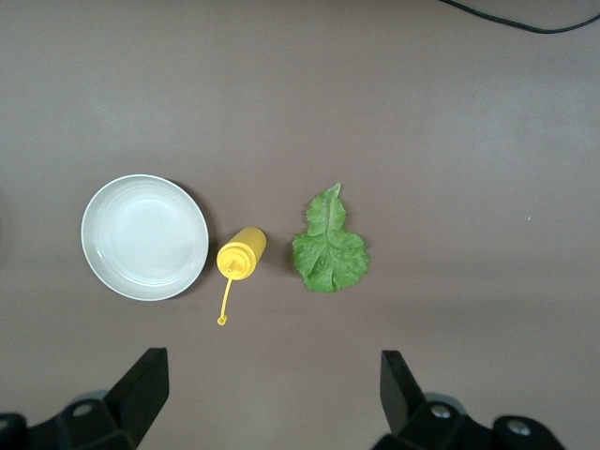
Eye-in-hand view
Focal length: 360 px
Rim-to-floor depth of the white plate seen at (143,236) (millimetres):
19 mm
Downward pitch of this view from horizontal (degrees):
81 deg
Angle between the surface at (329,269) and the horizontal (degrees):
5 deg
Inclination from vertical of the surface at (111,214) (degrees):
73 deg
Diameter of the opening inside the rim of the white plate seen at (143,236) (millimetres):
187 mm
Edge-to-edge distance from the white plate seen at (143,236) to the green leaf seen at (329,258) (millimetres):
134 mm
